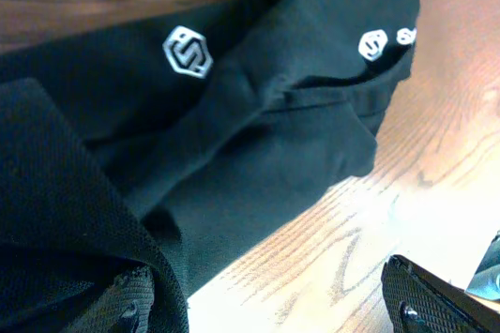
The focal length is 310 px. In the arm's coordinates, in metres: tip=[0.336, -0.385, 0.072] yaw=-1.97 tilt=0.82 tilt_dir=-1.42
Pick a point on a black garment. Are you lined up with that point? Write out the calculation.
Black garment: at (170, 132)
Going straight down, the gripper lands at: (194, 238)
Offset right in the image ≈ -0.009 m
Offset up in the image ≈ 0.045 m
Image right, in the arm's axes = (cos(yaw), sin(yaw)) = (cos(-1.97), sin(-1.97)) = (-0.389, -0.921)
Image up, in the arm's axes = (-sin(yaw), cos(yaw)) = (0.921, -0.389)
Move = offset right × image right + offset up × image up = -0.009 × (-0.389, -0.921) + 0.045 × (0.921, -0.389) = (0.045, -0.009) m
New position = tip + move = (0.336, -0.385) + (0.045, -0.009) = (0.381, -0.394) m
Distance to move = √(0.045² + (-0.009)²) = 0.046 m
Lined up (within 0.02 m)? 0.046 ≥ 0.02, so no
